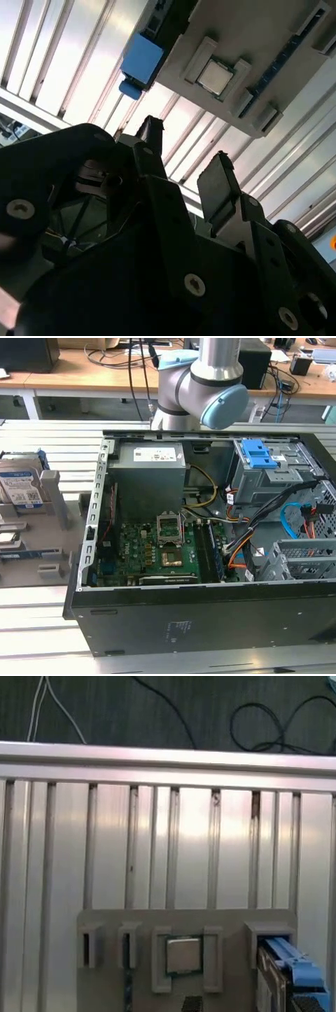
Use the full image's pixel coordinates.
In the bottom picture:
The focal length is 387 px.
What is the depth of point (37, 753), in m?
0.37
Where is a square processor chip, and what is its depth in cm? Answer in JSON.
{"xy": [179, 955], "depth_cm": 35.5}
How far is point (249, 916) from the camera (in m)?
0.37
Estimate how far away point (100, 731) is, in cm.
122.0
